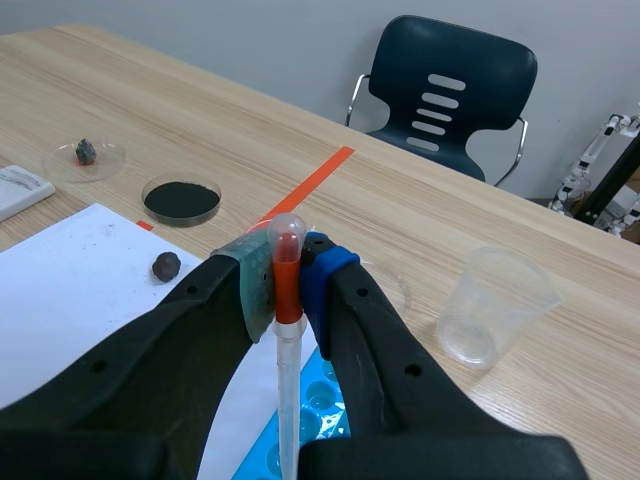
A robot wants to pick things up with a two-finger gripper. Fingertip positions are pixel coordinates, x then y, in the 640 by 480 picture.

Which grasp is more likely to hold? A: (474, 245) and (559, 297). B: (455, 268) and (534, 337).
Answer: B

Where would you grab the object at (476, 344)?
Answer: [[454, 269], [543, 332]]

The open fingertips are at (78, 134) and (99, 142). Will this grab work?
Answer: No

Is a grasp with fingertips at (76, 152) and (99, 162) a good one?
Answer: Yes

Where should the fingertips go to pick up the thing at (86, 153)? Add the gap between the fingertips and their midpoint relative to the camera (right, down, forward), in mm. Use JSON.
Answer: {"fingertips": [[74, 152], [100, 161]], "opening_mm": 37, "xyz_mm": [-296, -100, 481]}

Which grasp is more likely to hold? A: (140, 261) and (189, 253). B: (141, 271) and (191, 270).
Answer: B

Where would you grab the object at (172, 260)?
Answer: [[141, 275], [192, 267]]

